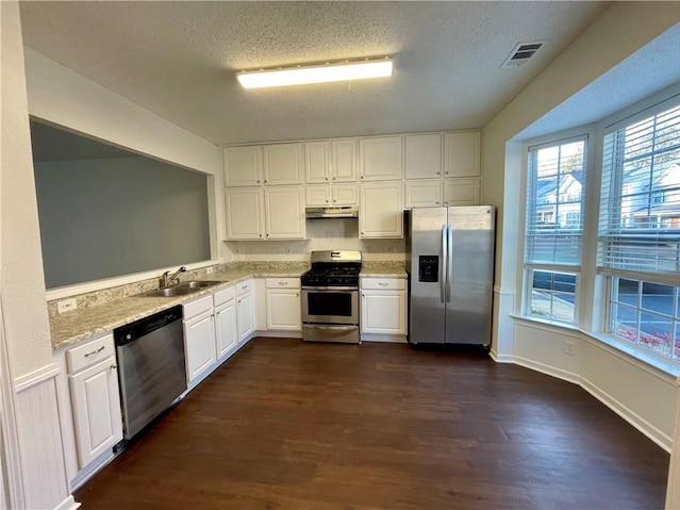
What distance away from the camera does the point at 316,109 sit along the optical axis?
2.73m

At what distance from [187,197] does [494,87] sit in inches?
163

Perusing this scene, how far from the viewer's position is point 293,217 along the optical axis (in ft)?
12.6

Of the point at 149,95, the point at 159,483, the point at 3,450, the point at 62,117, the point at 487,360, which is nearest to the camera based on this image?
the point at 3,450

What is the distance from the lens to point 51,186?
4.30 meters

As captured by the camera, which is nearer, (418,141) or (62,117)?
(62,117)

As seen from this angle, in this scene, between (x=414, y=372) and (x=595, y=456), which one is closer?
(x=595, y=456)

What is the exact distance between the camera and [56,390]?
140 cm

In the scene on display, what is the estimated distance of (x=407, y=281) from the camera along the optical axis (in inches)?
133

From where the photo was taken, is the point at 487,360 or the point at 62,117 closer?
the point at 62,117

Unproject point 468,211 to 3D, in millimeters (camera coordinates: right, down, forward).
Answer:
(1411, -479, 3028)

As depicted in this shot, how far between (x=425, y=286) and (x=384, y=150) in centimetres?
180

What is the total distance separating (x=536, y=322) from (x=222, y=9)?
3510mm

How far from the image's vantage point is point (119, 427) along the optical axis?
5.84 ft

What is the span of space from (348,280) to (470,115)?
227cm

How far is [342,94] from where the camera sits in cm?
243

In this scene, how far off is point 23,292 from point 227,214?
2.78m

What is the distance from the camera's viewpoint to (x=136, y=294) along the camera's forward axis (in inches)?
101

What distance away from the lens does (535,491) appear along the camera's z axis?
59.1 inches

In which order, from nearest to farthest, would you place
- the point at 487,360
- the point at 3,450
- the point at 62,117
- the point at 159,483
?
the point at 3,450, the point at 159,483, the point at 62,117, the point at 487,360

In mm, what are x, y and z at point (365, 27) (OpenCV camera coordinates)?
(153, -1360, 1651)

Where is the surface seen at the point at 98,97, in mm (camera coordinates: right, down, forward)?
(-1906, -1244, 2187)

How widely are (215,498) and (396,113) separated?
3.34 metres
